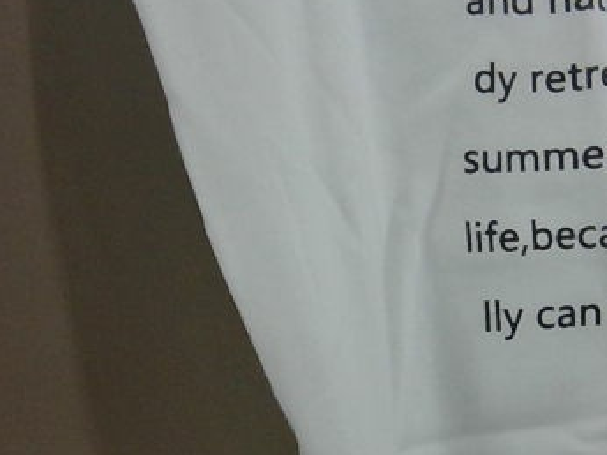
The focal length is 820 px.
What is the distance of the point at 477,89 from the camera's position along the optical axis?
0.225 m

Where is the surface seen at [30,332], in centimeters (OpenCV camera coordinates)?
(-7.0, 2.7, 21.3)

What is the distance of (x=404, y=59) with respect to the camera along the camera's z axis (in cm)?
22.2

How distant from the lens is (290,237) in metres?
0.198

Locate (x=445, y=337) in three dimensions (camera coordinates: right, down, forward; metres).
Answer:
(0.039, 0.030, 0.222)

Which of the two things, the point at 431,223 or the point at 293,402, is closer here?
the point at 293,402

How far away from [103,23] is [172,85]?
1.33 inches

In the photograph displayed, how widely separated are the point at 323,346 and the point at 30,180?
0.088m

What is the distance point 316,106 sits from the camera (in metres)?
0.211

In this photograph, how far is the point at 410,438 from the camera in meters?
0.221

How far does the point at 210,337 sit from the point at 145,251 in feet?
0.094

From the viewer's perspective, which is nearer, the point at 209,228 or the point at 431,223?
the point at 209,228

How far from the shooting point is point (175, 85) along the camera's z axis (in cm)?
19.9

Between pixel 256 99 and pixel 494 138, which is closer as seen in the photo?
pixel 256 99

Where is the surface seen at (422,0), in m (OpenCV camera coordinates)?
(0.032, -0.062, 0.224)

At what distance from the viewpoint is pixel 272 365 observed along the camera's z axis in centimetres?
19.0

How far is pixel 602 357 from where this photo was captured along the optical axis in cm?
22.7

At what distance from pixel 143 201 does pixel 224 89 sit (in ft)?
0.128

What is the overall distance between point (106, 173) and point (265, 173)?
0.149 feet

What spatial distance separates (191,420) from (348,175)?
77 millimetres

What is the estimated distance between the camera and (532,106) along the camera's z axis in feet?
0.746
